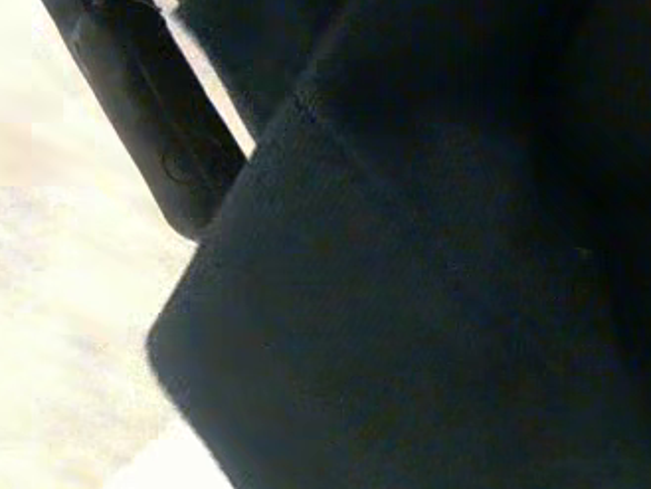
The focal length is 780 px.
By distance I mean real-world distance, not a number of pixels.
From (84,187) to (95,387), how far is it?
0.143 m

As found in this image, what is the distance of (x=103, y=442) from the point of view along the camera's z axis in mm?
584

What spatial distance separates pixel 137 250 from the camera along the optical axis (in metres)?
0.581

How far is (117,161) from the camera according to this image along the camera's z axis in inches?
22.51

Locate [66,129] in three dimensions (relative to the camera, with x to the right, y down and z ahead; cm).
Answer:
(-17.9, -8.0, 56.0)

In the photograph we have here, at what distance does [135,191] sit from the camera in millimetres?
577

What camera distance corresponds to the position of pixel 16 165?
0.553 m

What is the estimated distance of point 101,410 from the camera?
58.2 cm

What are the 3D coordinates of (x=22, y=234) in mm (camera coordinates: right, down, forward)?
(-206, -7, 557)

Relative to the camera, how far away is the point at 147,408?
59.1cm

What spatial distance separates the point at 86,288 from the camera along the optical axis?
1.877 ft

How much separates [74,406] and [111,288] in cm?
8.8

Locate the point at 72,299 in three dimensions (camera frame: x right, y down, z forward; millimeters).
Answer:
(-177, 39, 570)

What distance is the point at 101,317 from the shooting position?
0.577 m
